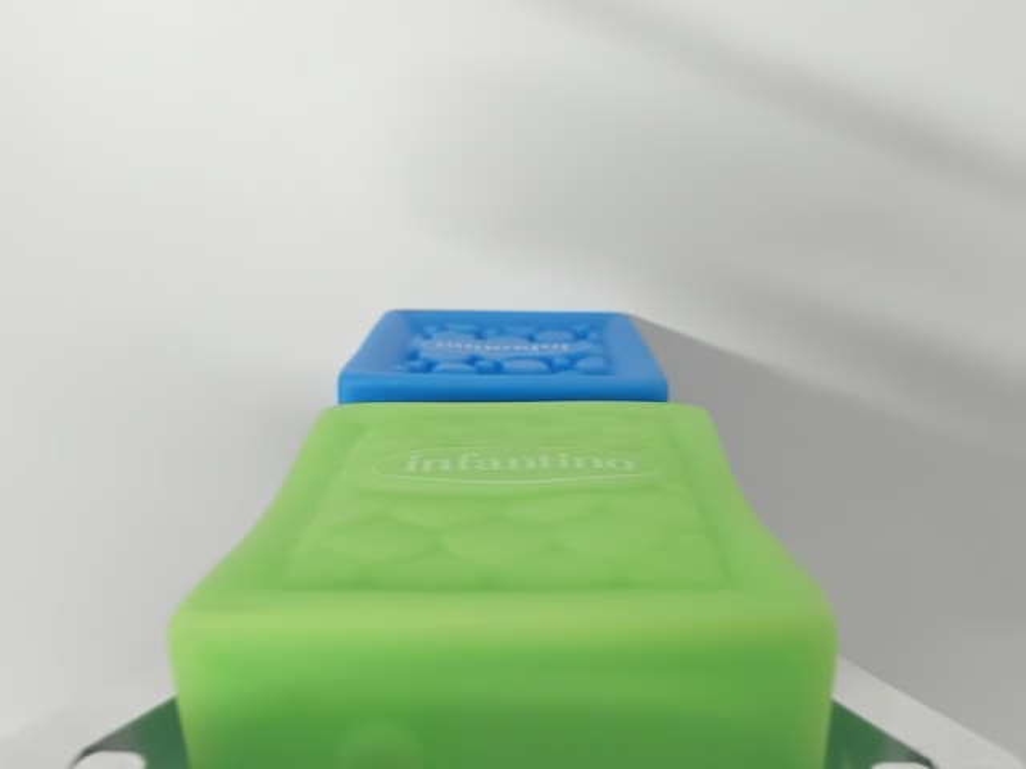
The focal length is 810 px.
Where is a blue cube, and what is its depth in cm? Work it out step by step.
Location: (422, 353)
Opposite edges: (355, 356), (653, 356)
Span in the image = 653 - 355 = 298 px
Actual span ≈ 5.2 cm
Depth = focal length × actual span / span in the image = 810 × 5.2 / 298 = 14.1 cm
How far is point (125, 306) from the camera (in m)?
0.174
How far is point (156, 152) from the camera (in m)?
0.165
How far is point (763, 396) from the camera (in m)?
0.180
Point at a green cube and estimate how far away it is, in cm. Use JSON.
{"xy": [557, 648], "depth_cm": 7.3}
